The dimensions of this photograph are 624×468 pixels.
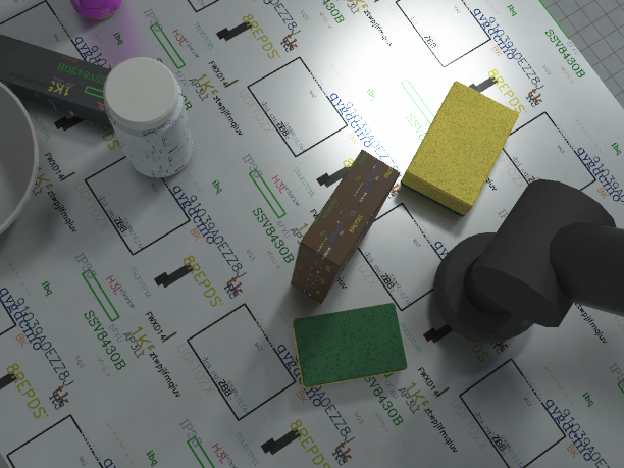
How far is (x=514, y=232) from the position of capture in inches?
23.52

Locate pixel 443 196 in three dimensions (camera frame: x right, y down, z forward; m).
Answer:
(0.128, -0.037, 0.772)

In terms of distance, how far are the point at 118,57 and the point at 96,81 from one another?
0.193 ft

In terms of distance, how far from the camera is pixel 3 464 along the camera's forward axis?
117.8 centimetres

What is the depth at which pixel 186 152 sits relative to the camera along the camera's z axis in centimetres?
76.1

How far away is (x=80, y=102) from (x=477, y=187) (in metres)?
0.387

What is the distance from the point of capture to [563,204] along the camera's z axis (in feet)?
1.942

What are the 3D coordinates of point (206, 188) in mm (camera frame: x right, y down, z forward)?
(-104, -45, 787)

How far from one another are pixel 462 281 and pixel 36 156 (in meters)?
0.406

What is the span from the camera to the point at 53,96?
2.492 feet

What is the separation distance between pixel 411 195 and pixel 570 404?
256mm

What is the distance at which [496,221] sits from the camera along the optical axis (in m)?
0.799

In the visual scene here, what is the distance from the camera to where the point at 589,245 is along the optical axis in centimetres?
55.7

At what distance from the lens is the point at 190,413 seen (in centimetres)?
73.2

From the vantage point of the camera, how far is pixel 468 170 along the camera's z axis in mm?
771

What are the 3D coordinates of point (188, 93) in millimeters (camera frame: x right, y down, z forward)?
(-125, -142, 810)

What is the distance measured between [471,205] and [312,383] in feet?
0.750
